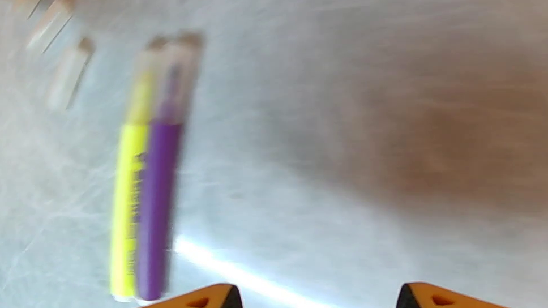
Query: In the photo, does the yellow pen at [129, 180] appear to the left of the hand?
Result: Yes
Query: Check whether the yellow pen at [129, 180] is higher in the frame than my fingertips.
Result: Yes
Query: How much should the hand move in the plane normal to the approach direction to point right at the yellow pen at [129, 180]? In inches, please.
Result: 3.4 in left, 0.9 in down
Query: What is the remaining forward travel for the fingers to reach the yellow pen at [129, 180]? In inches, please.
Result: 2.8 in
